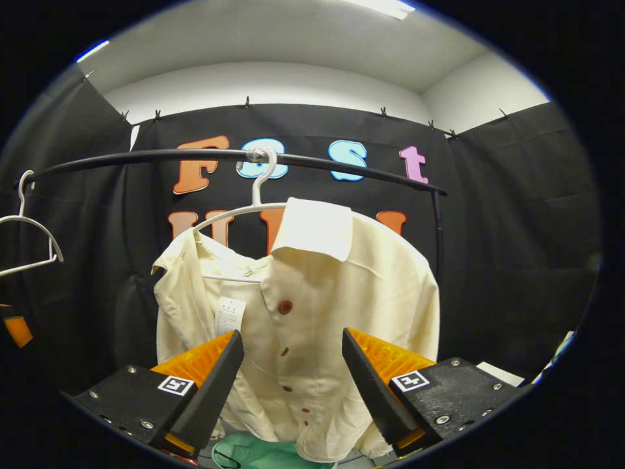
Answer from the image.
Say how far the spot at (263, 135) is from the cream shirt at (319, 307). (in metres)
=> 1.036
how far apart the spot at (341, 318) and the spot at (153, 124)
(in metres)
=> 1.521
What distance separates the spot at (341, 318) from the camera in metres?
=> 0.212
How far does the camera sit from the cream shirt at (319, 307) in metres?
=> 0.218
